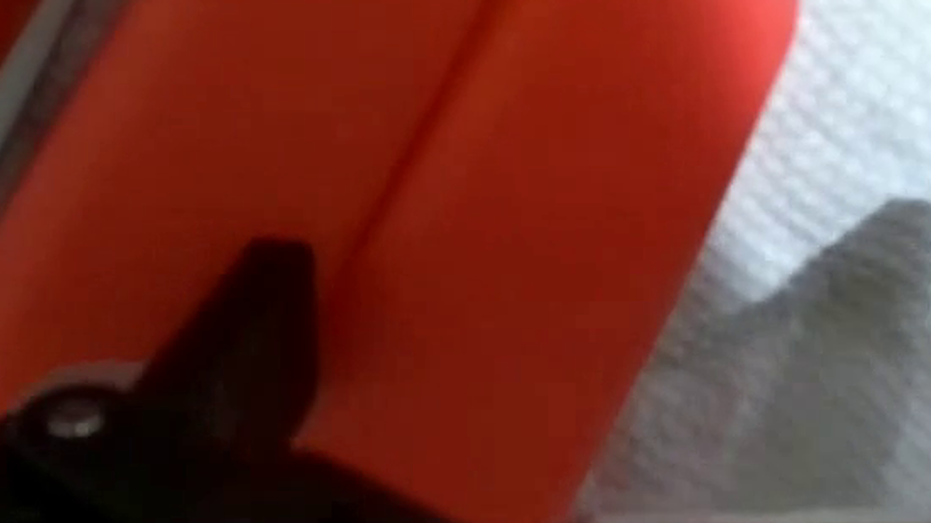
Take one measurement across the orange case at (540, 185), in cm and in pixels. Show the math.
Physical size ≈ 3.8 cm
Edge pixels: (424, 127), (695, 264)
Size in pixels = sqrt((695 - 424)^2 + (264 - 127)^2) = 304 px
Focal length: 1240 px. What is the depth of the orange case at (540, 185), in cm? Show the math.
Distance from the camera = focal length * physical size / size in pixels = 1240 * 3.8 / 304 = 15.5 cm
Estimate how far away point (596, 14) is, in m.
0.150
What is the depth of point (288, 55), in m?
0.148
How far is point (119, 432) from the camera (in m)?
0.108
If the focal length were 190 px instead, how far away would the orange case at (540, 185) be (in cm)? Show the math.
Distance from the camera = focal length * physical size / size in pixels = 190 * 3.8 / 304 = 2.4 cm
